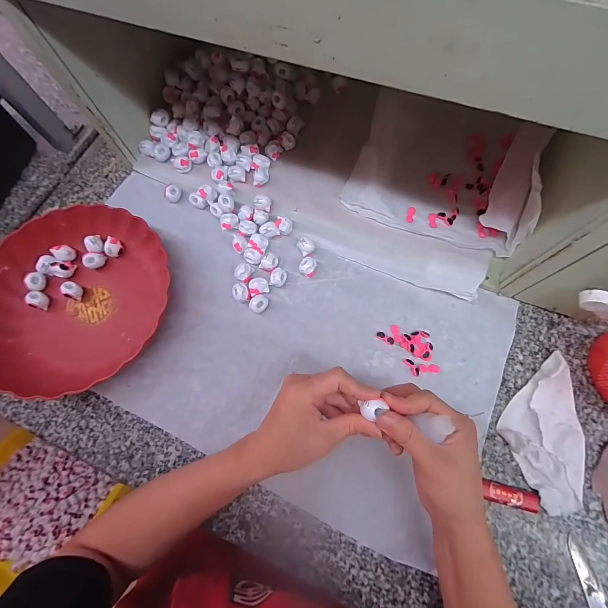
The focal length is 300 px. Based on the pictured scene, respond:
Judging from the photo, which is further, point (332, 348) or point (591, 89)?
point (332, 348)

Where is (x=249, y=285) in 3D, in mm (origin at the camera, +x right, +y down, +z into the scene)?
(-72, -25, 397)

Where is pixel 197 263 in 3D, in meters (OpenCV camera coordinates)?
(-0.152, -0.057, 0.428)

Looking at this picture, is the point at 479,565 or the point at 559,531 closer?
the point at 479,565

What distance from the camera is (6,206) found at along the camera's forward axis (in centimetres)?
45.7

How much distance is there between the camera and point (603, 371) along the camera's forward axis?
34.7 cm

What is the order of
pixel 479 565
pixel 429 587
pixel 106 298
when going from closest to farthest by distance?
pixel 479 565 → pixel 429 587 → pixel 106 298

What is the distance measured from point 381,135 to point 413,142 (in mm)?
47

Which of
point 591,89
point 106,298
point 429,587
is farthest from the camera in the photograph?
point 106,298

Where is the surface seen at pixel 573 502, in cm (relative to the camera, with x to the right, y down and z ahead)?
(28.8, 21.1, 32.1)

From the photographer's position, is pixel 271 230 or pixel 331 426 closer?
pixel 331 426

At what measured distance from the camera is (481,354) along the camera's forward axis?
0.373 m

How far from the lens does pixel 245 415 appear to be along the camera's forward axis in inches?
14.22

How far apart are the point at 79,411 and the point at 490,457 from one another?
1.600 feet

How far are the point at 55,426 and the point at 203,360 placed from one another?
0.625ft

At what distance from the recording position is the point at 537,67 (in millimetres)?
170

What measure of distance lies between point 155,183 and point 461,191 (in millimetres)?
460

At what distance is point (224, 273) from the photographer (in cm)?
41.5

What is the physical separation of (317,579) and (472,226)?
0.453 m

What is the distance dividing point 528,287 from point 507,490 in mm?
229

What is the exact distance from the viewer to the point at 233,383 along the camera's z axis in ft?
1.216

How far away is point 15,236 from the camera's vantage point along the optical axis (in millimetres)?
402

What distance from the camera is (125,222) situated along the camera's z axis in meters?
0.411
